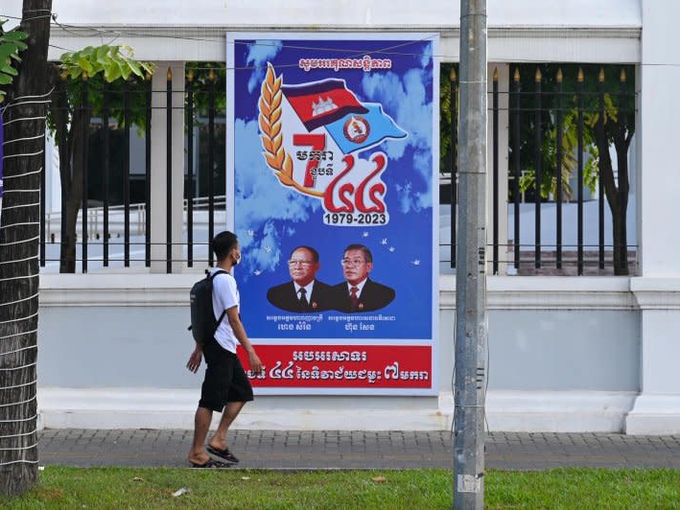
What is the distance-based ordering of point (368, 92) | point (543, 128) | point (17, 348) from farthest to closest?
1. point (543, 128)
2. point (368, 92)
3. point (17, 348)

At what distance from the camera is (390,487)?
1385cm

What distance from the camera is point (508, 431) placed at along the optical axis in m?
18.7

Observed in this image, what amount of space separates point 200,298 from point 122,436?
299 cm

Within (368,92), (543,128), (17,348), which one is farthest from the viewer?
(543,128)

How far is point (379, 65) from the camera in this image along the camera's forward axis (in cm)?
1862

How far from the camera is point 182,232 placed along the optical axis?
2238 cm

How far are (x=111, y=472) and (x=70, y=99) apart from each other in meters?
8.00

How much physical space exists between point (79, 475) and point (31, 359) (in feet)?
6.17

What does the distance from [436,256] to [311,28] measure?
217 centimetres

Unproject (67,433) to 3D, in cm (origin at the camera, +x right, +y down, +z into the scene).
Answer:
(-224, 147, 1836)

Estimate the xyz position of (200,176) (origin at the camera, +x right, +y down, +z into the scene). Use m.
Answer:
(-2.39, -1.34, 38.33)

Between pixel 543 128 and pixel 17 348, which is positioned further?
pixel 543 128

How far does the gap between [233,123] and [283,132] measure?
0.43m

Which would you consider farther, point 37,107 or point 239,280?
point 239,280

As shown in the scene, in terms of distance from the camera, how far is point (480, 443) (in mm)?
12280

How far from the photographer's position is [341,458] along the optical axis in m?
16.7

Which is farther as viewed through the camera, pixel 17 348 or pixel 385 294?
pixel 385 294

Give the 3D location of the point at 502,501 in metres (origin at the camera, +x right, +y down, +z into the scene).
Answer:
(0.96, 1.47, 13.29)

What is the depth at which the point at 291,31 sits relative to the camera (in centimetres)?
1865

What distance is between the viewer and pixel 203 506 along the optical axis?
13.1m

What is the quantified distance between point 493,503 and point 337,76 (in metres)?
6.22

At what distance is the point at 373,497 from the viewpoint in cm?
1331
